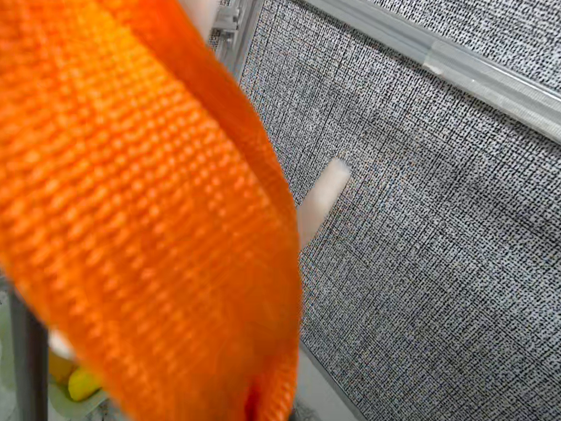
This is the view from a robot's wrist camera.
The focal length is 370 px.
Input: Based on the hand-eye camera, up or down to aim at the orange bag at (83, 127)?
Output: up
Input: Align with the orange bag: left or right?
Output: left
